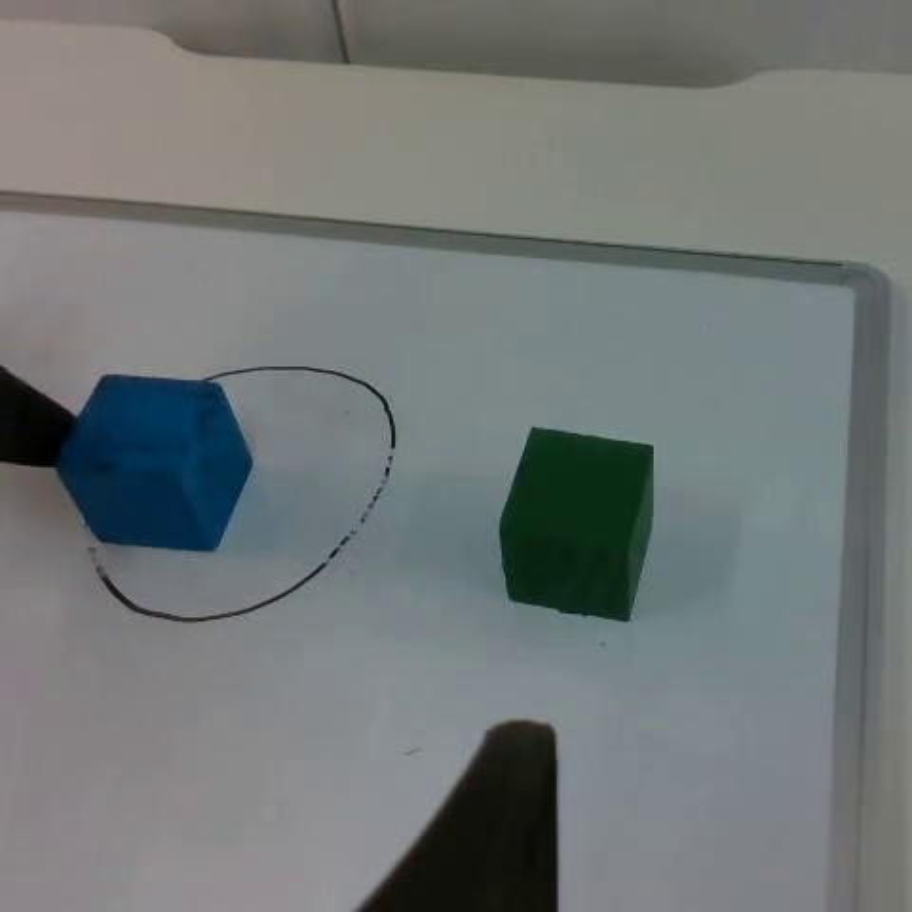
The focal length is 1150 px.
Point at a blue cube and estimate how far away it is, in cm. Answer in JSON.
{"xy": [154, 466], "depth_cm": 42.8}
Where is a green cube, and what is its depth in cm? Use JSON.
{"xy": [580, 502], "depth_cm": 41.1}
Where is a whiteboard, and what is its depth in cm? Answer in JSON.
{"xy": [255, 760], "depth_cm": 40.4}
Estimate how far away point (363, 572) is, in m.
0.457
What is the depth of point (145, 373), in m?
0.536
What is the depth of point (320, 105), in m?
0.691
